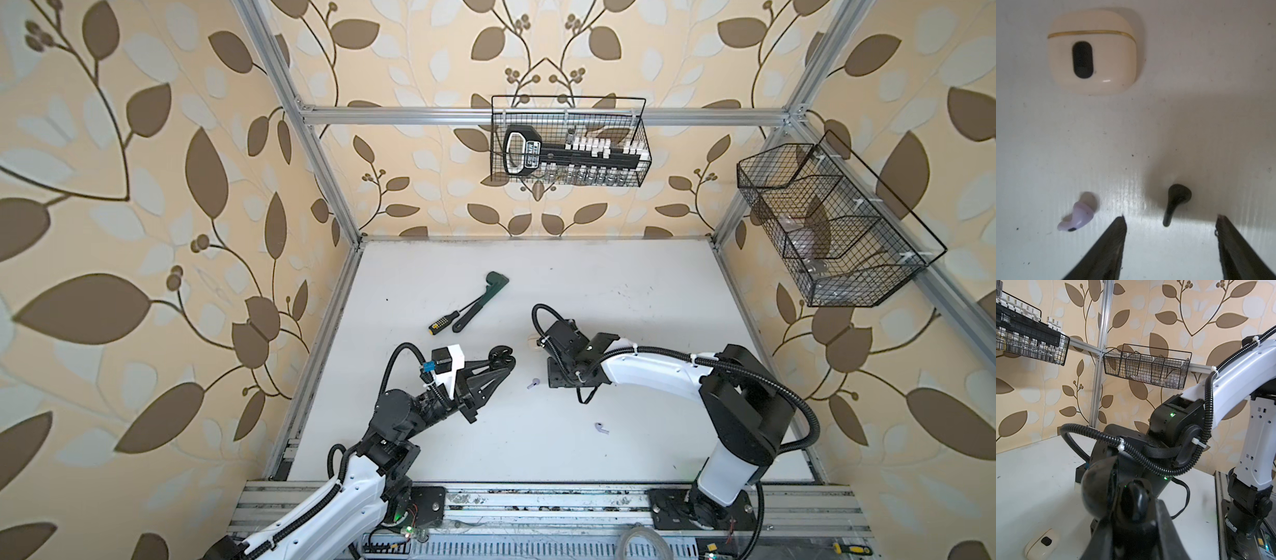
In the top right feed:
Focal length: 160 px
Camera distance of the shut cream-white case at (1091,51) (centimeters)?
It's roughly 9.5 centimeters from the lens.
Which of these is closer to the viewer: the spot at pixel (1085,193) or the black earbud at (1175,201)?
That would be the black earbud at (1175,201).
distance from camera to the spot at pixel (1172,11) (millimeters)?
The spot at pixel (1172,11) sits about 98 millimeters away.
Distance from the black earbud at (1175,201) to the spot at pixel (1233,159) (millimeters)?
Approximately 50 millimeters.
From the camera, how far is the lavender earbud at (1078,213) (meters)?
Approximately 0.123 meters.
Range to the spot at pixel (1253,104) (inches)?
About 3.6 inches.
